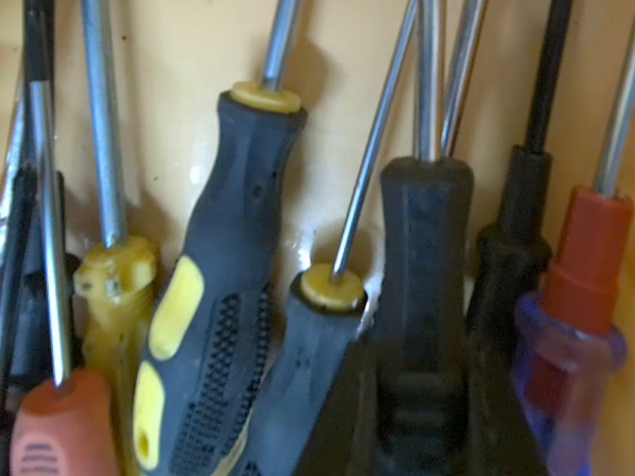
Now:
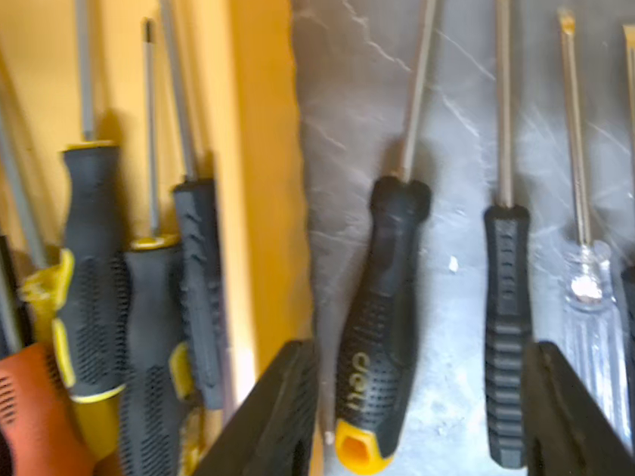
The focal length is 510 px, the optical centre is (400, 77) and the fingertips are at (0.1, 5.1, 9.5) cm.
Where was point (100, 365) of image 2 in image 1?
[206, 454]
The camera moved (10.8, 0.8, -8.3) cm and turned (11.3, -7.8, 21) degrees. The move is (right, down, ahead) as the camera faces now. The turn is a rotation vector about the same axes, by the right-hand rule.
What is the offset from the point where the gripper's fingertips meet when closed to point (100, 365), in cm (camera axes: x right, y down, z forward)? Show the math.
In image 1: (206, 454)
Lens distortion: small
With the camera's turn undone = (206, 454) rotated by (-11.3, 7.8, -21) degrees = (441, 667)
Shift in x = 441 − 100 = 341 px
Pixels from centre = 441 − 400 = 41 px
Depth = (focal length × move right − pixels from centre × move ahead) ÷ shift = (510 × 10.8 − 41 × (-8.3)) ÷ 341 = (5508 − (-340.3)) ÷ 341 = 5848.3 ÷ 341 = 17.2 cm
Right of the camera ≈ -10.2 cm
Down from the camera ≈ 9.1 cm
Offset = (right, down, depth) − fingertips = (-10.2, 9.1, 17.2) − (0.1, 5.1, 9.5) = (-10.3, 4.0, 7.7) cm
Between the fingers? no
